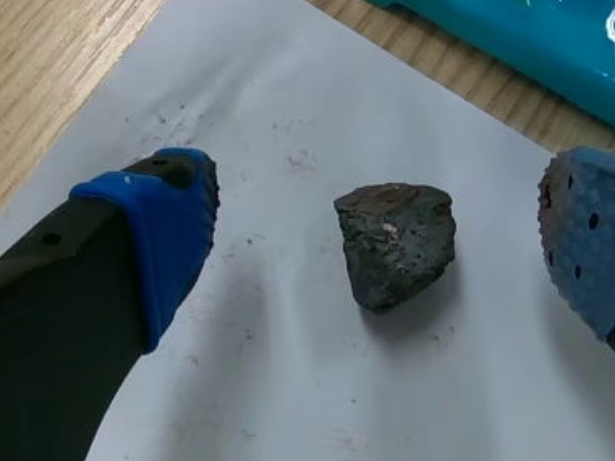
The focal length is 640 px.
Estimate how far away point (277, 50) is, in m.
0.148
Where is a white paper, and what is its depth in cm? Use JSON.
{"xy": [287, 424], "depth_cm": 12.3}
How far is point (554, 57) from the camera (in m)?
0.137
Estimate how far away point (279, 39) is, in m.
0.148
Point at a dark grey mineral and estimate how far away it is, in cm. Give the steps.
Position in the image: (394, 243)
Endpoints: (388, 183), (412, 298)
Size in the image = √((412 - 388)² + (298 - 183)²) = 117 px
Actual size ≈ 2.3 cm
Depth = focal length · actual size / size in the image = 640 · 2.3 / 117 = 12.6 cm
